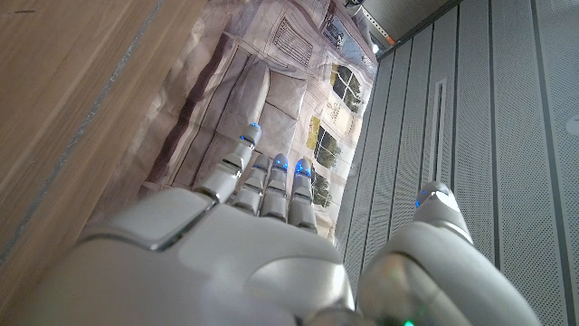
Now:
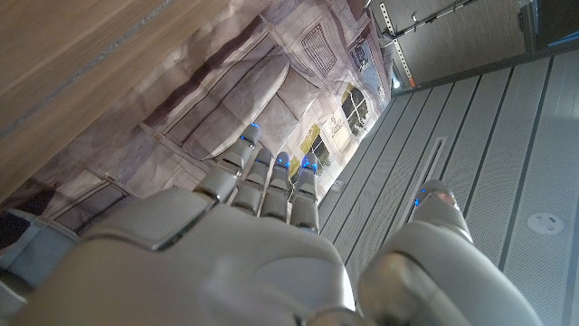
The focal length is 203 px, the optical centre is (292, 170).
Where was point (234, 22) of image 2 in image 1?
[202, 48]
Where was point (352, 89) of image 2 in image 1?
[337, 68]
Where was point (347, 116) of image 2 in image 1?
[342, 96]
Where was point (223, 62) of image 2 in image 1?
[205, 91]
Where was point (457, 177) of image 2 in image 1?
[471, 110]
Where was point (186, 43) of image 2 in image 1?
[163, 88]
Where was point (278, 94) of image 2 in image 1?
[267, 101]
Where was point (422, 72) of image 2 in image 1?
[398, 26]
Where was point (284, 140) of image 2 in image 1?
[289, 145]
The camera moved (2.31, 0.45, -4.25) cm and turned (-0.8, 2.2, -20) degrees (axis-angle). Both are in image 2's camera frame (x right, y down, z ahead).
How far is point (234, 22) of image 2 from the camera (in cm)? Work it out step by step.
Match in image 1: (202, 48)
Lens distortion: small, but non-square pixels can throw off triangulation
Depth by eye: about 74.3 cm
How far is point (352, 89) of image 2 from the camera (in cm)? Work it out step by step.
Match in image 1: (337, 68)
Lens distortion: small, but non-square pixels can throw off triangulation
Depth by eye: about 106.8 cm
